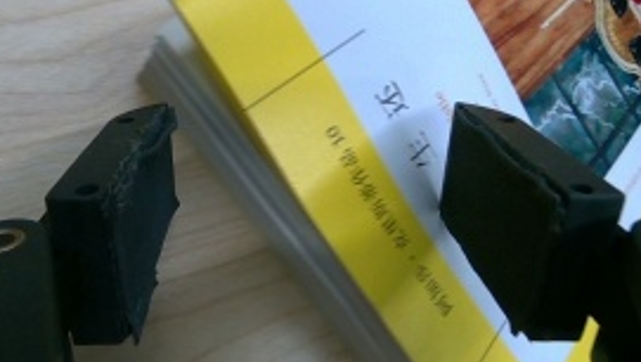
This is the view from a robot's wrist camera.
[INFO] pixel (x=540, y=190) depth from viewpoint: 76 mm
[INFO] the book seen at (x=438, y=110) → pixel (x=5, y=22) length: 93 mm
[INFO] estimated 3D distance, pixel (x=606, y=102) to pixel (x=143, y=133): 126 mm
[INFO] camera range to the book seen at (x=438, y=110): 110 mm
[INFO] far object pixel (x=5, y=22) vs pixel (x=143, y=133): Pixel (x=5, y=22)
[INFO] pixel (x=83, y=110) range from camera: 104 mm
